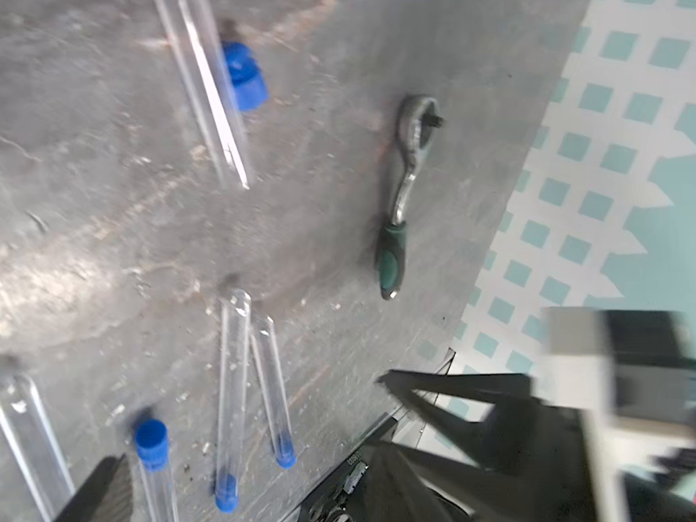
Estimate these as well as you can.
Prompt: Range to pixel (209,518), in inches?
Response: 11.9 inches.

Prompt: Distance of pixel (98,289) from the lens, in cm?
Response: 15.1 centimetres.

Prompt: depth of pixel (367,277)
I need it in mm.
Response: 365 millimetres.

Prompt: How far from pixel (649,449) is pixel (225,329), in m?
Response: 0.185 metres.

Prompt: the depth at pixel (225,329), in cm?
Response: 22.5 centimetres.

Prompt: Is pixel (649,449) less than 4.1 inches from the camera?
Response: No.

